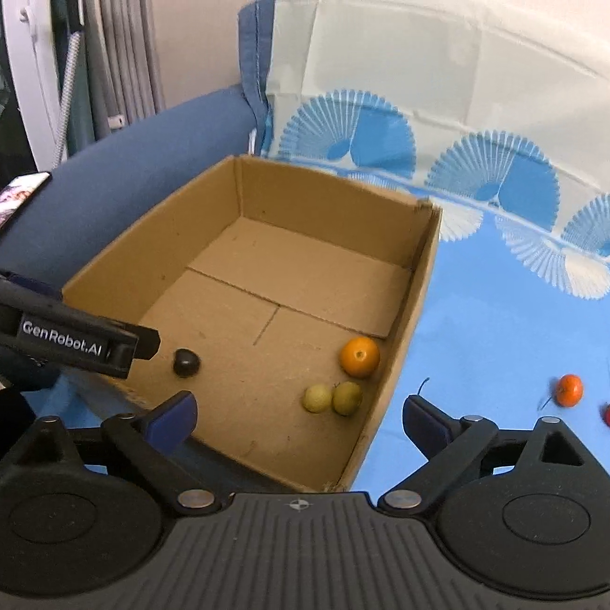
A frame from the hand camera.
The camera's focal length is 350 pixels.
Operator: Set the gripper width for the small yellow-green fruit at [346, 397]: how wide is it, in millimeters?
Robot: 26 mm
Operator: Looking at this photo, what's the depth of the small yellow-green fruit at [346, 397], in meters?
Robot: 0.295 m
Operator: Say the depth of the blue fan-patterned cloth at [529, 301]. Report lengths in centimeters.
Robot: 44.0 cm
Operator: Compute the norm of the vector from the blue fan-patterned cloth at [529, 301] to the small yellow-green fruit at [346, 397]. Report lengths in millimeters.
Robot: 343 mm
